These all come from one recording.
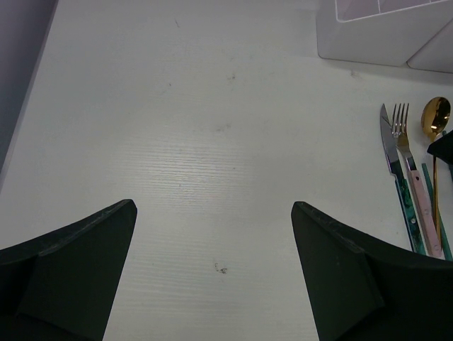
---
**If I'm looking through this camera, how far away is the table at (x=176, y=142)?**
approx. 37.6 cm

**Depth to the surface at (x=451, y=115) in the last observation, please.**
approx. 41.3 cm

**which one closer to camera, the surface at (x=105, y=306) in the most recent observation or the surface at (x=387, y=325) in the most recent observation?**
the surface at (x=387, y=325) in the most recent observation

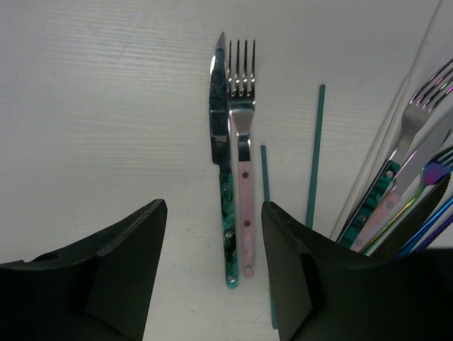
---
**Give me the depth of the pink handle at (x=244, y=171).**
approx. 25.2 cm

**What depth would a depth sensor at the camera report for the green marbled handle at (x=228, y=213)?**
approx. 25.8 cm

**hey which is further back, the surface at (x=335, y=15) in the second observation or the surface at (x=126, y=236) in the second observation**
the surface at (x=335, y=15) in the second observation

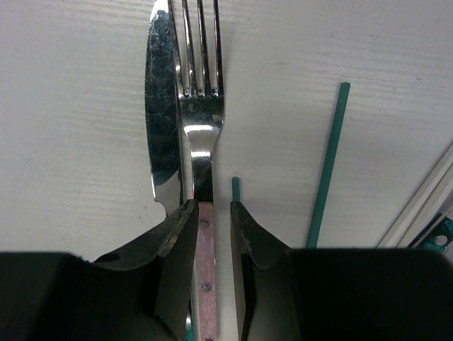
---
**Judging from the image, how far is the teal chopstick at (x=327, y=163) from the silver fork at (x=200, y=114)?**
approx. 7.5 cm

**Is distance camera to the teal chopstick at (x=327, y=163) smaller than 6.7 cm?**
no

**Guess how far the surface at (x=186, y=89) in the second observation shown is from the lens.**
approx. 24.4 cm

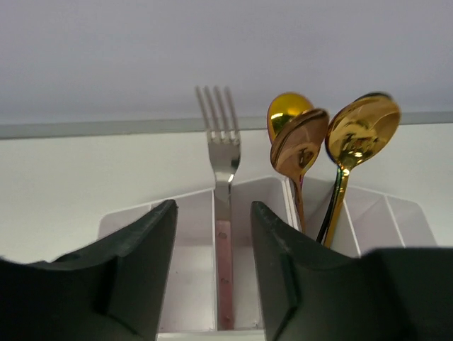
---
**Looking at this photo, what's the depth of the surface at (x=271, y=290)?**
approx. 9.2 cm

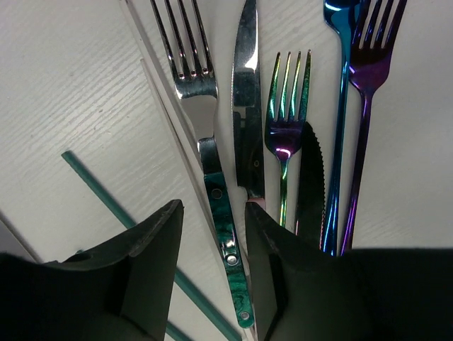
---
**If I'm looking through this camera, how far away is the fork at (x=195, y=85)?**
approx. 16.0 cm

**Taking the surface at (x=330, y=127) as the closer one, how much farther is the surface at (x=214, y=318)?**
approx. 4.5 cm

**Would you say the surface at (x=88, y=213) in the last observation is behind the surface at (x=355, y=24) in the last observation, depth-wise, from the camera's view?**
yes

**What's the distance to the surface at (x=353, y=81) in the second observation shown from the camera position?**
approx. 24.8 cm

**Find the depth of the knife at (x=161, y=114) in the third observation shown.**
approx. 14.6 cm

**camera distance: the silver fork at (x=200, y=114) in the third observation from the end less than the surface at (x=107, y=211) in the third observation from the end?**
yes

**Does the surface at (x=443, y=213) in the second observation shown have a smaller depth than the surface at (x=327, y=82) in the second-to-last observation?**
yes

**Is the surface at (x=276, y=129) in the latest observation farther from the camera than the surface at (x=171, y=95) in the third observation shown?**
yes

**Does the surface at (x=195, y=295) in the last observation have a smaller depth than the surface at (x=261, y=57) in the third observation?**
no

